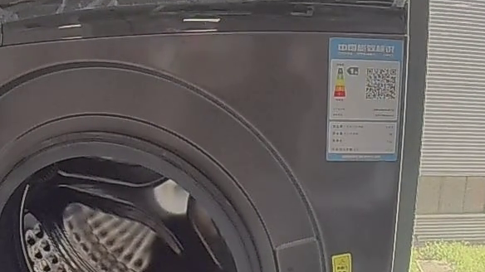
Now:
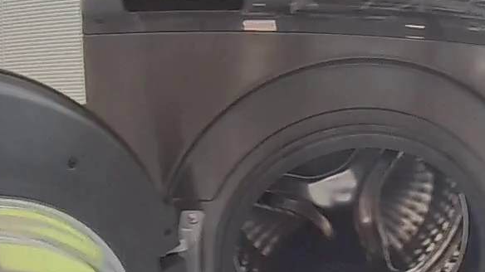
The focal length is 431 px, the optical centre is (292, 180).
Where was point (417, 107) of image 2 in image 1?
[132, 110]
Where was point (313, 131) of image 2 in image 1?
[39, 141]
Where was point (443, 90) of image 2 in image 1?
[156, 89]
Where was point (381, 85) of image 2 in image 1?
[91, 89]
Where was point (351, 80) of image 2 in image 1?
[62, 88]
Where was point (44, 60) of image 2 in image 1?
out of view
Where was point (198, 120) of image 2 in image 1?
out of view
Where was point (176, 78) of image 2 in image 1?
out of view
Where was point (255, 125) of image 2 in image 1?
out of view
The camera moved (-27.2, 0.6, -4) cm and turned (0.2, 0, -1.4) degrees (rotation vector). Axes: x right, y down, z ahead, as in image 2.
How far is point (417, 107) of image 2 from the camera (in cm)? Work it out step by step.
In image 1: (132, 110)
Lens distortion: too large to triangulate
Estimated depth ≈ 42.1 cm
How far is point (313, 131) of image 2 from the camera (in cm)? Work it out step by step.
In image 1: (39, 141)
Lens distortion: too large to triangulate
Estimated depth ≈ 43.0 cm
